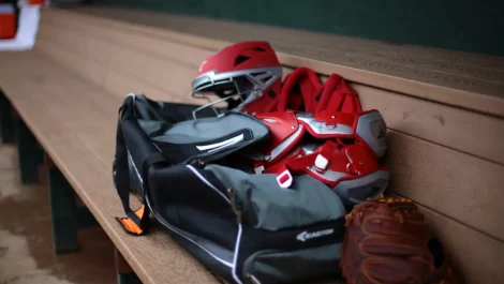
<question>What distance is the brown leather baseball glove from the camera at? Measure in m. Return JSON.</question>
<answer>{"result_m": 2.13}</answer>
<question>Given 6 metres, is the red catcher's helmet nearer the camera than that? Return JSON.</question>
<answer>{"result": true}</answer>
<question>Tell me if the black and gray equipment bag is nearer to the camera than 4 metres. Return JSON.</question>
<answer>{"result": true}</answer>
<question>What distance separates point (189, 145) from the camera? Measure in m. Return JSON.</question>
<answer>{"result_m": 2.64}</answer>
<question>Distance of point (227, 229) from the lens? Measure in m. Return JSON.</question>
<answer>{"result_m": 2.24}</answer>
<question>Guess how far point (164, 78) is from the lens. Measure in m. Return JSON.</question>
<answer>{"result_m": 4.07}</answer>
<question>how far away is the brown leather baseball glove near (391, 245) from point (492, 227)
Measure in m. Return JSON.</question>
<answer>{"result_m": 0.27}</answer>
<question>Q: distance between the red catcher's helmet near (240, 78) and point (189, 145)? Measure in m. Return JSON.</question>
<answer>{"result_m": 0.39}</answer>
